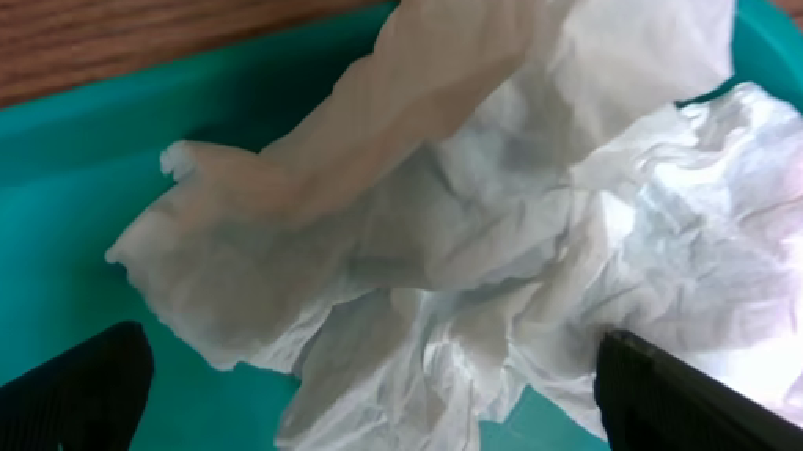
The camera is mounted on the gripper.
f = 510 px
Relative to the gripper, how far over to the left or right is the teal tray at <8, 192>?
left by 7.7 cm

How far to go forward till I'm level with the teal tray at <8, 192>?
2.3 cm

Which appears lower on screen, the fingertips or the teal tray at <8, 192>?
the fingertips

